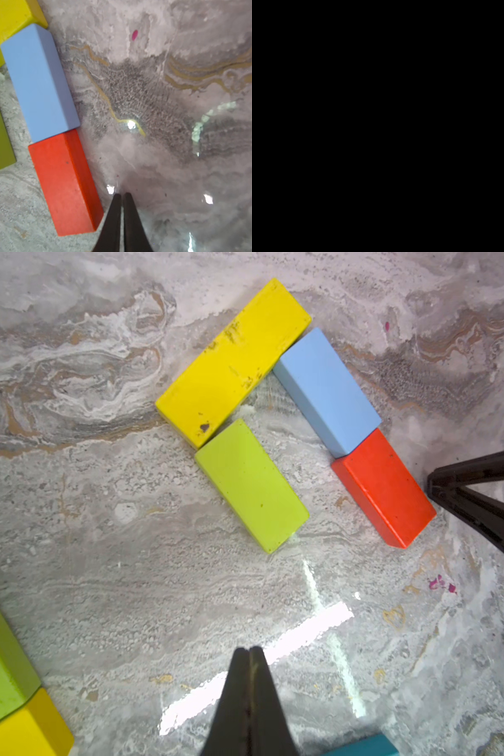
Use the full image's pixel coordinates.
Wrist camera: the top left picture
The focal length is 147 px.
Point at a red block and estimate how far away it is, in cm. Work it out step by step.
Pixel: (65, 180)
Edge pixels: (52, 137), (83, 233)
Size in pixels = sqrt((83 - 52)**2 + (233 - 137)**2) = 101 px
Actual size ~ 5.9 cm
Depth = focal length * actual size / size in pixels = 147 * 5.9 / 101 = 8.6 cm
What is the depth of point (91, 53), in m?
0.092
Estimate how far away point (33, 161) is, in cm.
9.4
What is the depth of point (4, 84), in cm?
11.1
